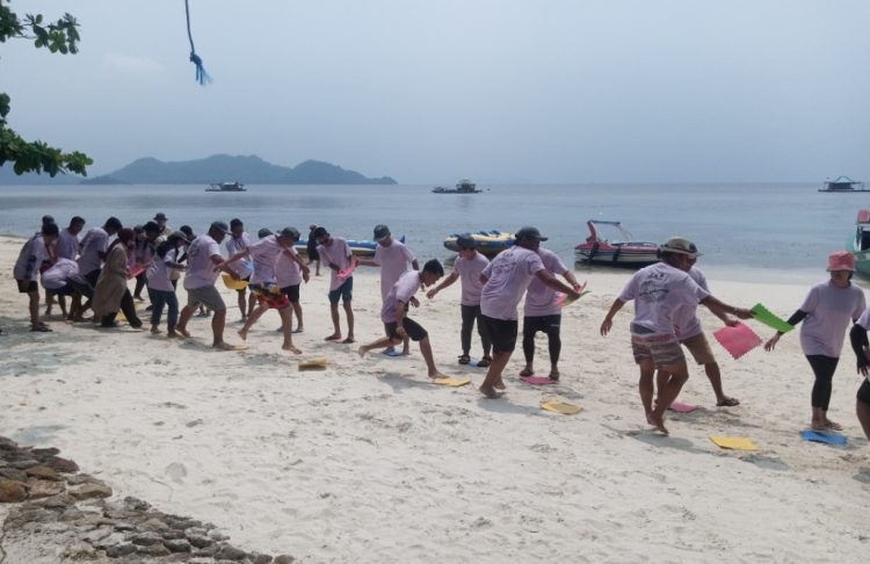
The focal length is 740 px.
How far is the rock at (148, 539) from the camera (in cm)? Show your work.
Edges: (130, 539), (162, 538)
True size: about 17.4 cm
Apparent size = sqrt((162 - 130)^2 + (539 - 538)^2) = 32 px
Distance from the camera = focal length * true size / apparent size = 740 * 17.4 / 32 = 402.4 cm
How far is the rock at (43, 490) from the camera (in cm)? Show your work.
Edges: (28, 489), (64, 487)
True size: about 22.8 cm
Apparent size = sqrt((64 - 28)^2 + (489 - 487)^2) = 36 px
Distance from the camera = focal length * true size / apparent size = 740 * 22.8 / 36 = 468.7 cm
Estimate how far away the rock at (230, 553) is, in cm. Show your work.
Edges: (215, 552), (246, 556)
True size: about 17.3 cm
Apparent size = sqrt((246 - 215)^2 + (556 - 552)^2) = 31 px
Distance from the camera = focal length * true size / apparent size = 740 * 17.3 / 31 = 413.0 cm
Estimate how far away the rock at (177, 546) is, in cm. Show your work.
Edges: (163, 545), (191, 545)
True size: about 15.2 cm
Apparent size = 191 - 163 = 28 px
Distance from the camera = focal length * true size / apparent size = 740 * 15.2 / 28 = 401.7 cm
